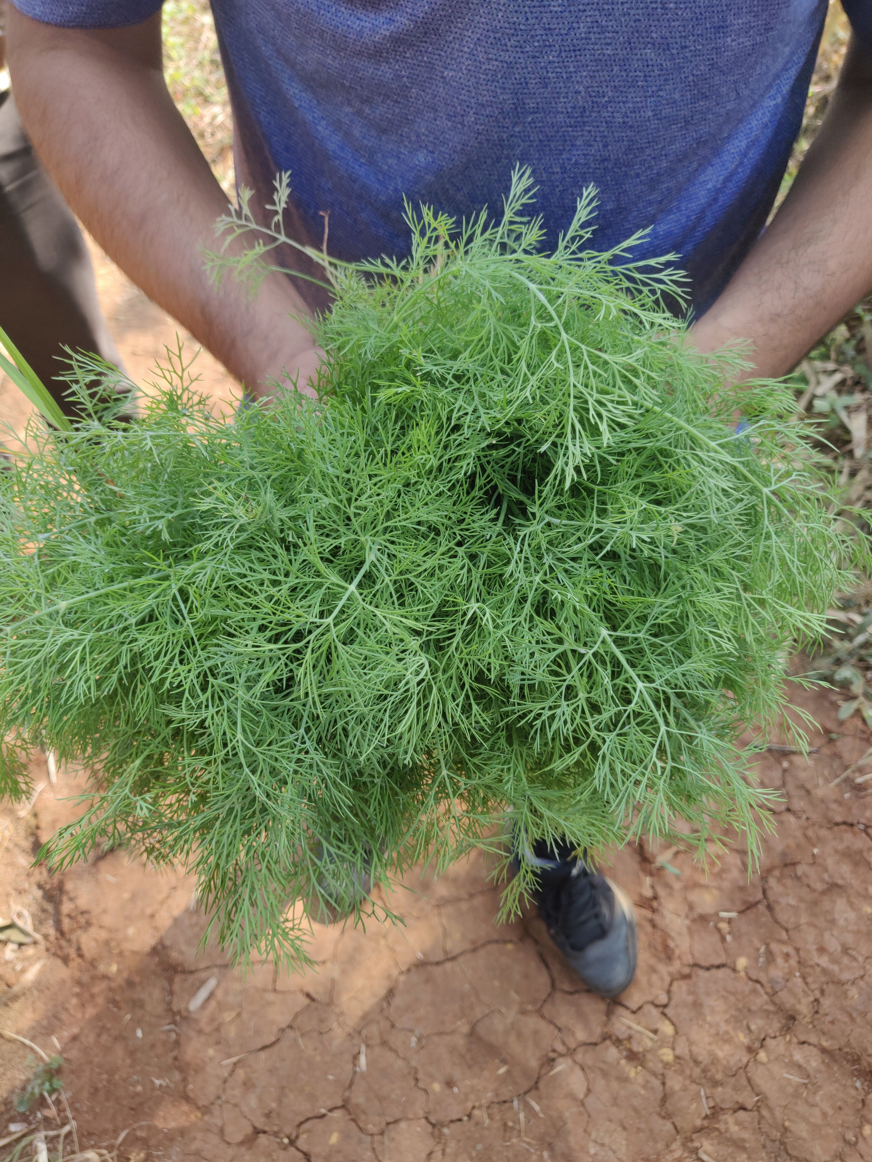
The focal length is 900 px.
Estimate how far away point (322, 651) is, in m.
0.67
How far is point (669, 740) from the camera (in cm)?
70.3
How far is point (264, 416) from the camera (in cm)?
71.1
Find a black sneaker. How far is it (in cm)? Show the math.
Pixel: (587, 919)
Edge pixels: (543, 844), (623, 990)
Apparent span = √((623 − 543)² + (990 − 844)²) = 166 px
Physical span ≈ 22.0 cm
Depth = focal length × physical span / apparent span = 900 × 22.0 / 166 = 119.3 cm
